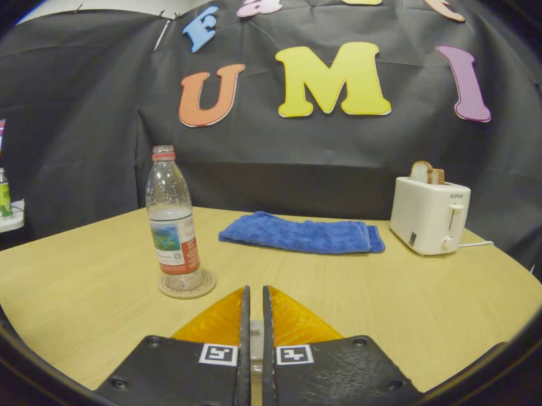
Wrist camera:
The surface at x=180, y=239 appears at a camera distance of twenty-seven centimetres.
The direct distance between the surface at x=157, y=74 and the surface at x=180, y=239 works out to one hundred eight centimetres.
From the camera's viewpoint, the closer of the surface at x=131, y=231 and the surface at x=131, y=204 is the surface at x=131, y=231.
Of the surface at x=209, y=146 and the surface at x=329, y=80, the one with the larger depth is the surface at x=209, y=146.
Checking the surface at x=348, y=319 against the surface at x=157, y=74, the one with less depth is the surface at x=348, y=319.
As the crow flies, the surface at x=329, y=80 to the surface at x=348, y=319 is seventy-four centimetres.
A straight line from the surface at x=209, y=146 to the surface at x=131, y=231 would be forty-nine centimetres long.
